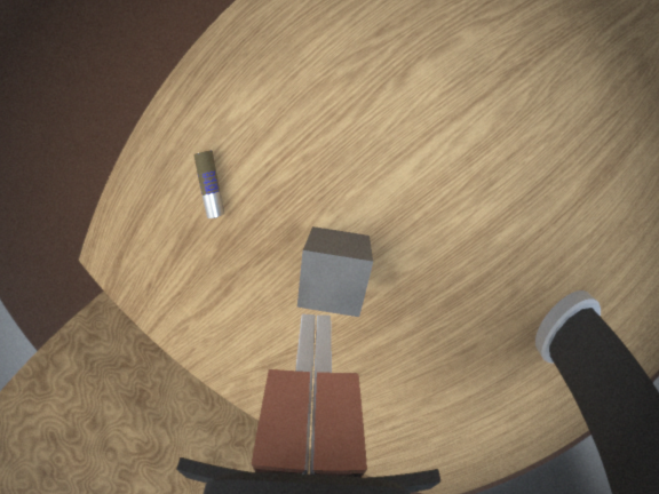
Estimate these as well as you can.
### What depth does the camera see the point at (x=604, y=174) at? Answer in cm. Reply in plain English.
From where the picture was taken, the point at (x=604, y=174) is about 15 centimeters away.

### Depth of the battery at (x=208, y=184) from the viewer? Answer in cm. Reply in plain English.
In camera coordinates, the battery at (x=208, y=184) has a depth of 18 centimeters.

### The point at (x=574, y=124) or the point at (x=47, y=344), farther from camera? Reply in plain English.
Between the point at (x=574, y=124) and the point at (x=47, y=344), the more distant from the lens is the point at (x=47, y=344).

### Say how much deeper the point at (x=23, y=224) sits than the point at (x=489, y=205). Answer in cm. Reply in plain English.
The additional distance from the camera to the point at (x=23, y=224), beyond the point at (x=489, y=205), is 95 centimeters.

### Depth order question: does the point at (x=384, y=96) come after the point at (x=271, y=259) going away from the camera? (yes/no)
no

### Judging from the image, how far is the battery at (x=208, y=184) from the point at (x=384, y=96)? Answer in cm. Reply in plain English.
Going straight from the battery at (x=208, y=184) to the point at (x=384, y=96) covers 14 centimeters.

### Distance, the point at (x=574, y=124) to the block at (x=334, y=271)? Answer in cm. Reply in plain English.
Taking depth into account, the point at (x=574, y=124) and the block at (x=334, y=271) are 23 centimeters apart.

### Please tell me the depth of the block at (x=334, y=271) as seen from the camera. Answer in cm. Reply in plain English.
The image puts the block at (x=334, y=271) at a depth of 17 centimeters.

